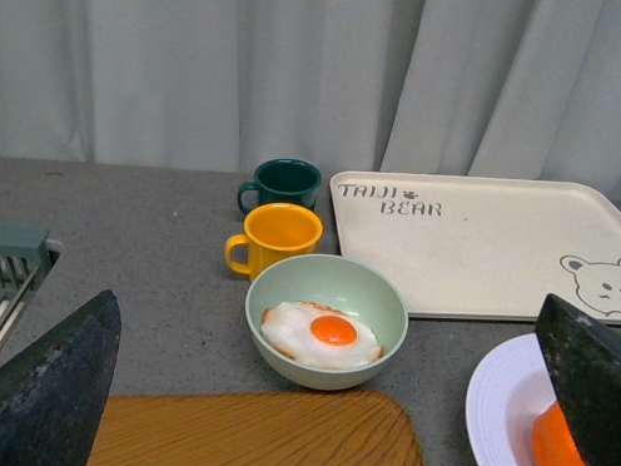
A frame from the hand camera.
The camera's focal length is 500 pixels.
Pixel x=1, y=264 is more remote from the camera than pixel x=291, y=372 by 177 millimetres.
From the camera's viewpoint, the farther of pixel x=482, y=63 and pixel x=247, y=286 is pixel x=482, y=63.
The vector from pixel x=482, y=63 to pixel x=1, y=264 has a length of 630 millimetres.
A straight line from pixel x=283, y=380 to pixel x=291, y=372 would be 42 millimetres long.
A string stretched from pixel x=124, y=267 to pixel x=596, y=341 would measure 502 millimetres.
The depth at pixel x=124, y=267 is 523 millimetres.
From the lens, pixel x=596, y=341 is about 86 millimetres away.
